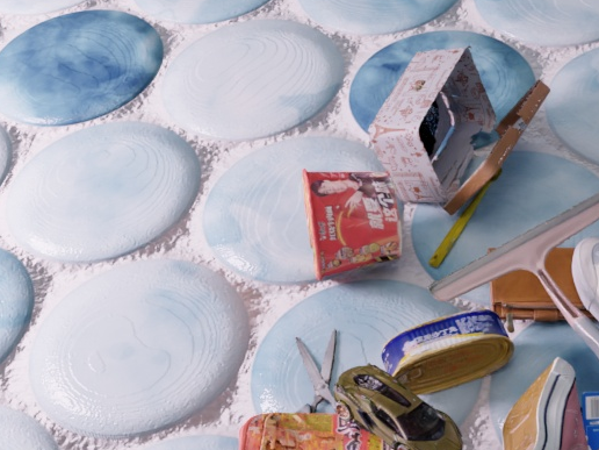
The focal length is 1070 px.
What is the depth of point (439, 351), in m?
1.194
